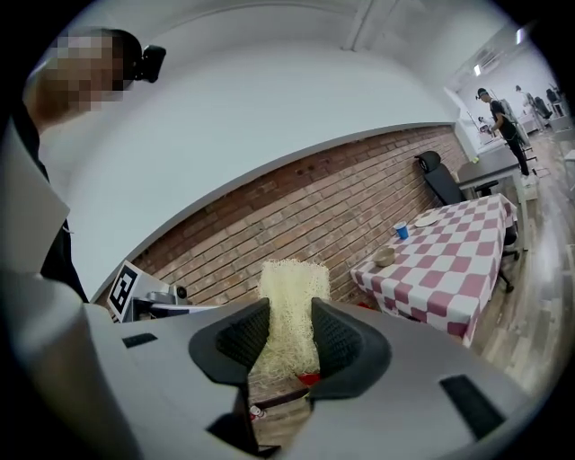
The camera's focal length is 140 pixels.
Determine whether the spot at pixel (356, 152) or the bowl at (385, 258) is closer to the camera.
bowl at (385, 258)
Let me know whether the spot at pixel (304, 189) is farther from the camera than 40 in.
no
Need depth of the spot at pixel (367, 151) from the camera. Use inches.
32.3
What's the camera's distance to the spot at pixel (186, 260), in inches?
25.7
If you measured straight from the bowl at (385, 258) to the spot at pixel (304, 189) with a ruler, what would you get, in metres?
0.549
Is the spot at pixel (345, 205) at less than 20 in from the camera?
no
